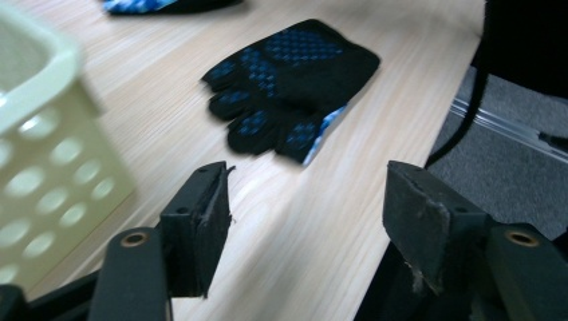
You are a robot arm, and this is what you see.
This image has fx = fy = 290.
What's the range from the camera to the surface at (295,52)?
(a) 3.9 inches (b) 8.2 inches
(b) 8.2 inches
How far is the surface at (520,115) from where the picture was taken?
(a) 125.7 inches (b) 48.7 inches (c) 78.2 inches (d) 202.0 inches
(b) 48.7 inches
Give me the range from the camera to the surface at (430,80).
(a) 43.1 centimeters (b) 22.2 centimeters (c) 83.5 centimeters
(b) 22.2 centimeters
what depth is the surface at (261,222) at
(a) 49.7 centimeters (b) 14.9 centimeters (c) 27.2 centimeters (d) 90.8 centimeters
(b) 14.9 centimeters
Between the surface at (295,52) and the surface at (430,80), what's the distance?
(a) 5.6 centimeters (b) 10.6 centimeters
(b) 10.6 centimeters
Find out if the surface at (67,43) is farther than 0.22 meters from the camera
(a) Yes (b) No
(b) No
